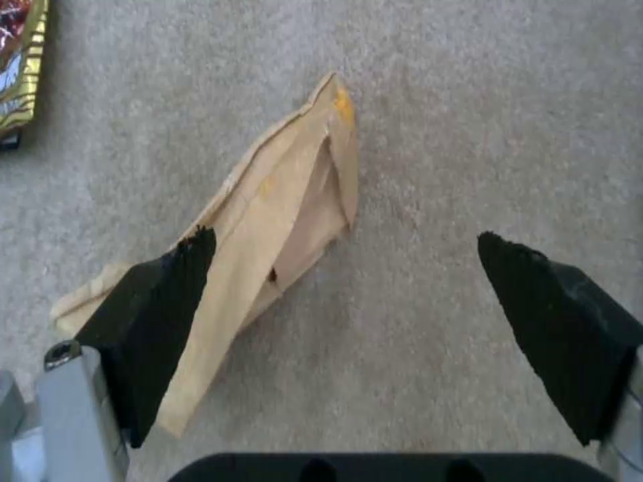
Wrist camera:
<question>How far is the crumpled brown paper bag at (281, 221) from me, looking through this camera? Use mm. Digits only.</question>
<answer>148</answer>
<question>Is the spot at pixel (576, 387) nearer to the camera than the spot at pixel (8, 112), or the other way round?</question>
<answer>spot at pixel (576, 387)</answer>
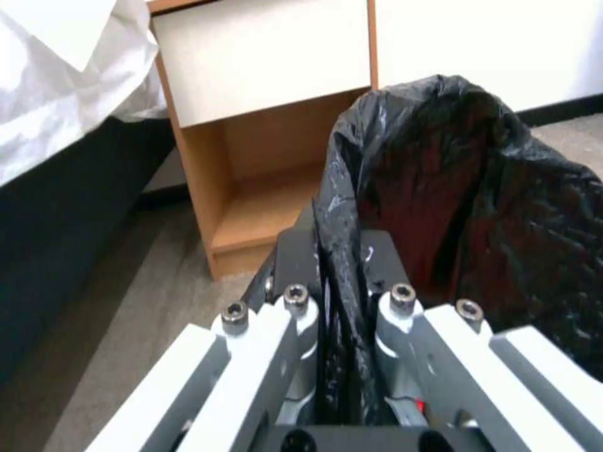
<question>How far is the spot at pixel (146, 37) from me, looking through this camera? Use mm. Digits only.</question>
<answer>462</answer>
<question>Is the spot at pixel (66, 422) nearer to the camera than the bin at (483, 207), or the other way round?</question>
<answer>bin at (483, 207)</answer>
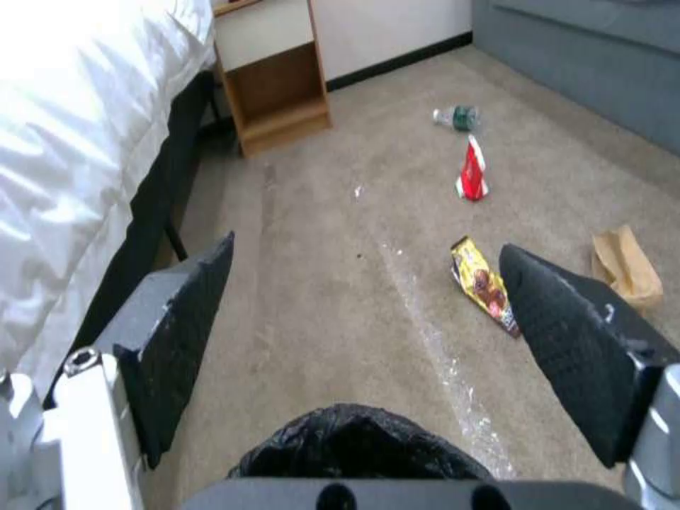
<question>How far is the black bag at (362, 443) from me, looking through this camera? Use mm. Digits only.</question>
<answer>303</answer>
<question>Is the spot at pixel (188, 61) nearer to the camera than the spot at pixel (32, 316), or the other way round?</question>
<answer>spot at pixel (32, 316)</answer>
